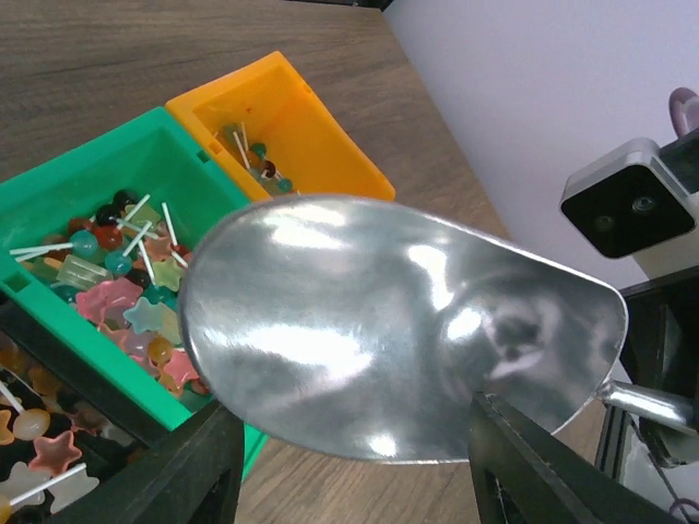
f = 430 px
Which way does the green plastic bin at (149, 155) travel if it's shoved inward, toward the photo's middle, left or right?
Right.

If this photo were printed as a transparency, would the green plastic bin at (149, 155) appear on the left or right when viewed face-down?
Right.

